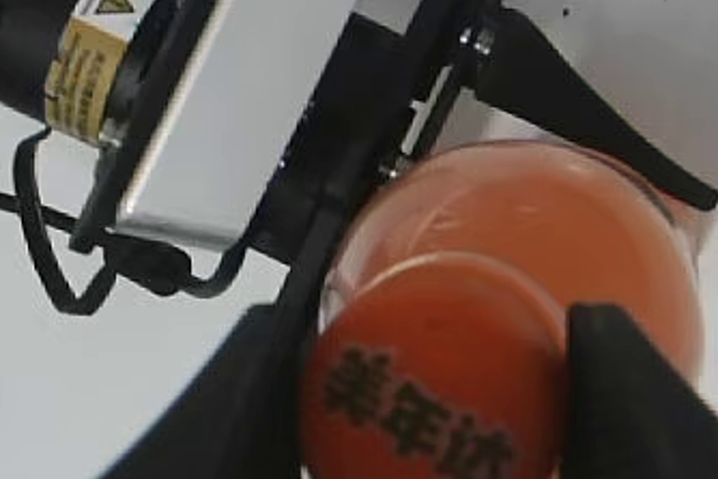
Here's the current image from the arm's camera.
I need the distance from the fingertips to the cap at (433, 430). Measure in centimeters. Leave out the unit.
Answer:
1.2
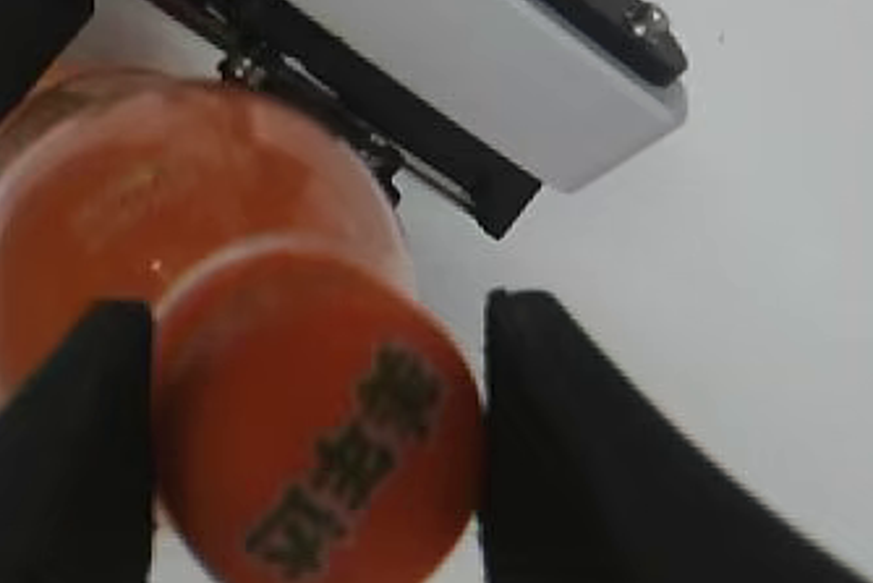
I need the distance from the fingertips to the cap at (328, 466). Measure in centimeters. Leave out the unit.
Answer:
1.1
